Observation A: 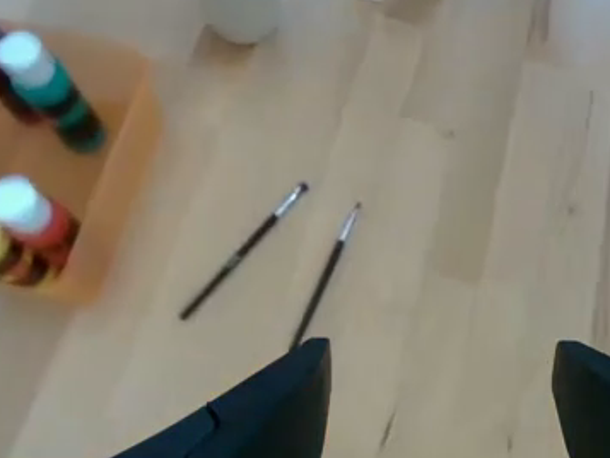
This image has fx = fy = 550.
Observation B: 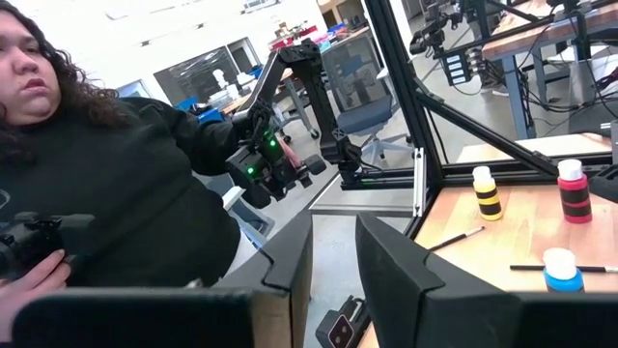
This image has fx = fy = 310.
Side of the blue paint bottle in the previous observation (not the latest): left.
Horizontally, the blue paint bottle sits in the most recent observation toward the right.
